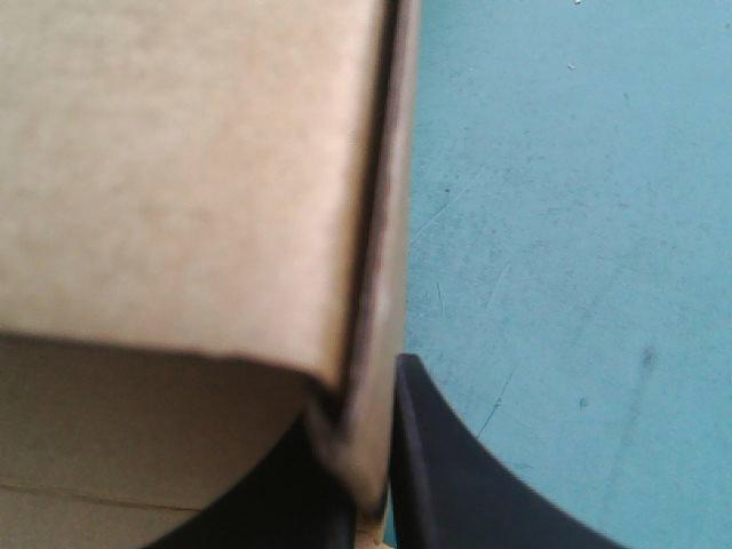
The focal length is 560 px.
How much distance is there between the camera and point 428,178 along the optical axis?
0.954 feet

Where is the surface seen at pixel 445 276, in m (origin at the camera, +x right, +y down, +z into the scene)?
(0.038, 0.013, 0.269)

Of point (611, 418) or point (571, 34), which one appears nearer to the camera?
point (611, 418)

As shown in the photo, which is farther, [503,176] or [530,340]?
[503,176]

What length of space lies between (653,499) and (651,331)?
0.235 ft

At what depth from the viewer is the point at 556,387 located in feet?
0.817

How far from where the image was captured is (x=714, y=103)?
0.316m

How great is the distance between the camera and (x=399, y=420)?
3.70 inches

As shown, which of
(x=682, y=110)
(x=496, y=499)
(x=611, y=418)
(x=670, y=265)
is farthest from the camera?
(x=682, y=110)

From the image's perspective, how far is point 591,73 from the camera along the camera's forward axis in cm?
32.2

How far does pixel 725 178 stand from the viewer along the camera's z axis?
296 mm

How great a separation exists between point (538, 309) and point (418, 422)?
0.188 metres

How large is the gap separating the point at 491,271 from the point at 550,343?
0.138ft

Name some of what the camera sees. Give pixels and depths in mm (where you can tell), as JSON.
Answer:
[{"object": "box", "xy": [196, 172]}, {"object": "teal-green cover", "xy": [549, 172], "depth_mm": 295}]

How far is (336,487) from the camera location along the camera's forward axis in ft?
0.243

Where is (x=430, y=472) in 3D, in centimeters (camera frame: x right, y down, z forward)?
(0.9, 3.0, 7.7)

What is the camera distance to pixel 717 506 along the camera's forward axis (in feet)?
0.758

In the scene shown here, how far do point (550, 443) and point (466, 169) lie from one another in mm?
137
